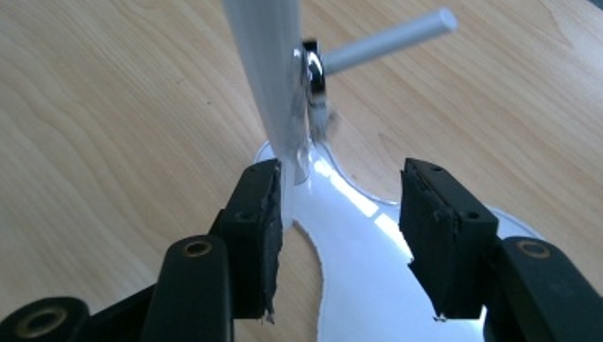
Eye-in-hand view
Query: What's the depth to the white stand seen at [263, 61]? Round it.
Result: 11 centimetres.
